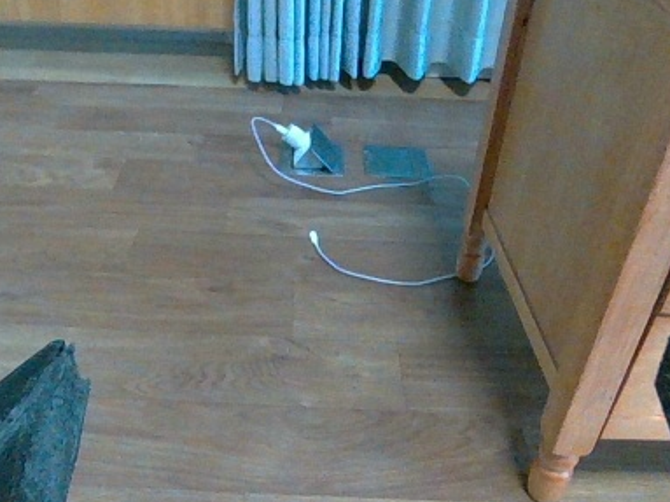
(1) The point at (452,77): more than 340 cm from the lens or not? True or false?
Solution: false
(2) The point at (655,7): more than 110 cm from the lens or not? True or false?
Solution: false
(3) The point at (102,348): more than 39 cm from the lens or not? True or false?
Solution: true
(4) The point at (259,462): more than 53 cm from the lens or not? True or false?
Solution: true
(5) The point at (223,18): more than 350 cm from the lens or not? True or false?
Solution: false
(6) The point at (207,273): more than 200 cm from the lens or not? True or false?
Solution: false
